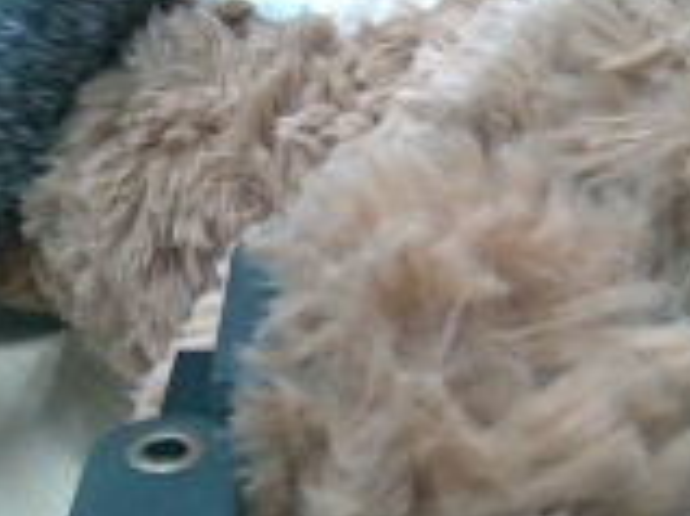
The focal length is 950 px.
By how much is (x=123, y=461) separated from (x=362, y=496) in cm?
1.9

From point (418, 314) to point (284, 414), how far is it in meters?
0.013

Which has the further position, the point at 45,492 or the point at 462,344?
the point at 45,492

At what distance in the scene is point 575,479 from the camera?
67 mm

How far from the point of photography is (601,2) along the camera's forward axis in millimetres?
94

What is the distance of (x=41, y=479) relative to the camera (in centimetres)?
25.1

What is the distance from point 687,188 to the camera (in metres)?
0.085

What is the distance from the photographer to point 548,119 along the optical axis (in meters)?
0.091

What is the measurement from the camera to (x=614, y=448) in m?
0.068

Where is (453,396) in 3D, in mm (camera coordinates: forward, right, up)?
(71, 8, -10)

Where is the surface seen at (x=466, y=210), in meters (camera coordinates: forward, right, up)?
(0.081, 0.010, 0.004)

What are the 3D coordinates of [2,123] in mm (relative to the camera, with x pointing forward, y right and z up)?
(185, -68, 27)

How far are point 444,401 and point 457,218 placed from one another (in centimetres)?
1.7

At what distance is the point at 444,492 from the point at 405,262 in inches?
0.72

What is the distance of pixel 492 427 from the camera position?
7.0cm

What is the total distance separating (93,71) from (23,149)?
2.1 cm

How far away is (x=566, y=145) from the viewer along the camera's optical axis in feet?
0.293

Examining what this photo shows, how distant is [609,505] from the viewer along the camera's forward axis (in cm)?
6.7
